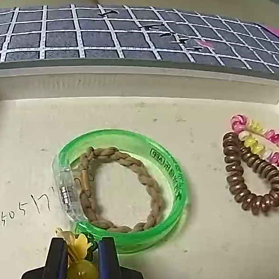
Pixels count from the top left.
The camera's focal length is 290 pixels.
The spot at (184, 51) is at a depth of 0.32 m.
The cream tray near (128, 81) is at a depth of 0.23 m.
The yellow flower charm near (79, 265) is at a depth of 0.11 m.
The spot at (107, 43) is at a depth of 0.30 m.
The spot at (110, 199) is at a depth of 0.16 m.
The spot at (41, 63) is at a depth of 0.20 m.
